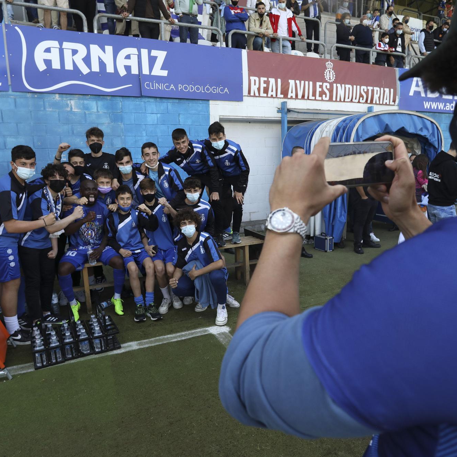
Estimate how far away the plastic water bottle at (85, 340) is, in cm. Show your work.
Endpoints: (81, 330), (87, 354)
Real size ≈ 24.2 cm
Size in the image = √((87 − 81)² + (354 − 330)²) = 25 px
Focal length ≈ 390 px
Depth = focal length × real size ÷ size in the image = 390 × 24.2 ÷ 25 = 377.5 cm
